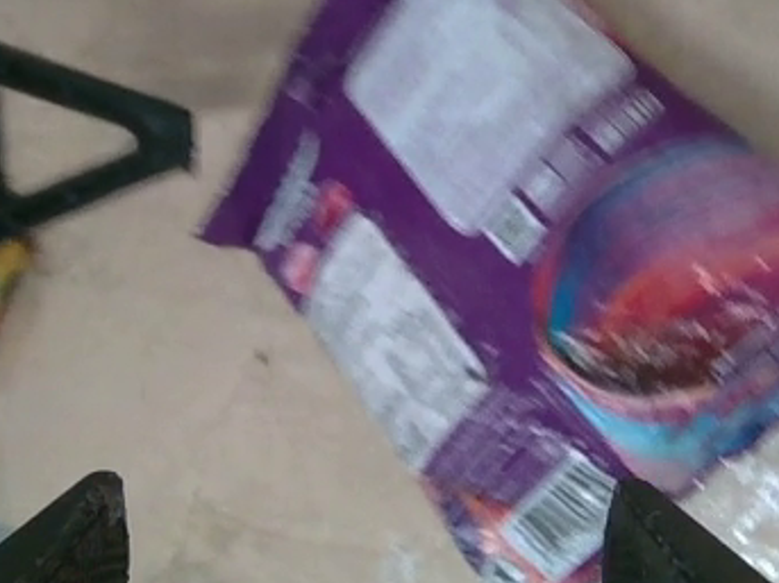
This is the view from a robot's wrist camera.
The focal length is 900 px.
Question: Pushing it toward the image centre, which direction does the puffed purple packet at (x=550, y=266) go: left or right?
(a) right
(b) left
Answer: b

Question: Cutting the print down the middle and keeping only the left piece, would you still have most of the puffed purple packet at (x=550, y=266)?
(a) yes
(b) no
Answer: b

